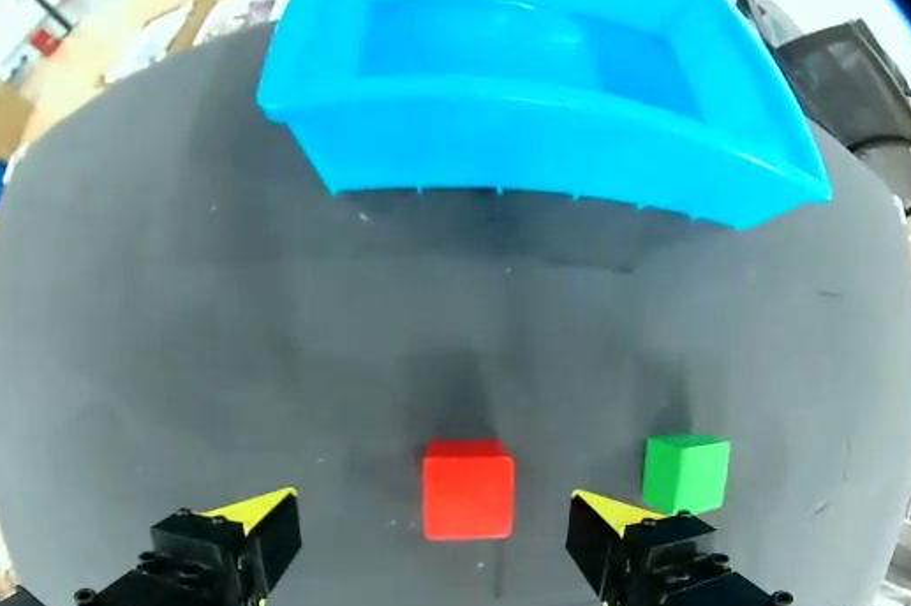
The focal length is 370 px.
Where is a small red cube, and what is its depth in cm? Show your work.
Location: (466, 474)
Endpoints: (423, 490), (513, 490)
Size in the image = 513 - 423 = 90 px
True size ~ 3.0 cm
Depth = focal length * true size / size in the image = 370 * 3.0 / 90 = 12.3 cm
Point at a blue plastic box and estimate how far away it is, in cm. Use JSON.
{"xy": [568, 60], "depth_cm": 14.8}
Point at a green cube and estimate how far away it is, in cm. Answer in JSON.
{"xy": [686, 465], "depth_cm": 11.8}
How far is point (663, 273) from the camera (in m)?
0.15
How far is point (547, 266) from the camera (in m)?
0.15
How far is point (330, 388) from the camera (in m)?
0.14
